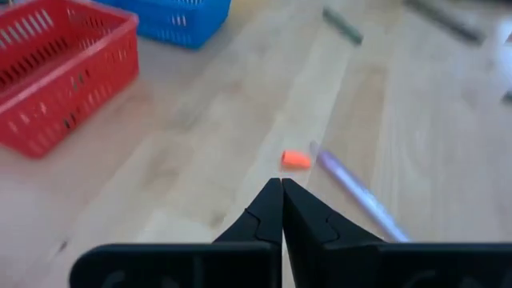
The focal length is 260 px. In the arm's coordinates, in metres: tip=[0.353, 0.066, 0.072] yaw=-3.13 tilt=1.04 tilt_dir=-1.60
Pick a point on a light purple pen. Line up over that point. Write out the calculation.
Light purple pen: pixel (357, 196)
Spot straight below the gripper: (264, 251)
Error right in the picture ≈ 0.070 m
Error up in the picture ≈ 0.041 m
Picture right, in the arm's axes = (cos(yaw), sin(yaw)) = (cos(-3.13), sin(-3.13)) = (-1.000, -0.012)
Picture up, in the arm's axes = (-sin(yaw), cos(yaw)) = (0.012, -1.000)
Move = error right · picture right + error up · picture up = 0.070 · (-1.000, -0.012) + 0.041 · (0.012, -1.000) = (-0.070, -0.042) m
New position = tip + move = (0.353, 0.066) + (-0.070, -0.042) = (0.283, 0.024) m
Distance to move = √((-0.070)² + (-0.042)²) = 0.082 m
Lined up before moving (within 0.02 m)? 0.082 ≥ 0.02, so no
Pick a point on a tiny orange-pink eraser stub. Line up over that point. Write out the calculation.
Tiny orange-pink eraser stub: pixel (296, 160)
Spot straight below the gripper: (264, 251)
Error right in the picture ≈ 0.025 m
Error up in the picture ≈ 0.070 m
Picture right, in the arm's axes = (cos(yaw), sin(yaw)) = (cos(-3.13), sin(-3.13)) = (-1.000, -0.012)
Picture up, in the arm's axes = (-sin(yaw), cos(yaw)) = (0.012, -1.000)
Move = error right · picture right + error up · picture up = 0.025 · (-1.000, -0.012) + 0.070 · (0.012, -1.000) = (-0.024, -0.070) m
New position = tip + move = (0.353, 0.066) + (-0.024, -0.070) = (0.329, -0.004) m
Distance to move = √((-0.024)² + (-0.070)²) = 0.074 m
Lined up before moving (within 0.02 m)? 0.074 ≥ 0.02, so no
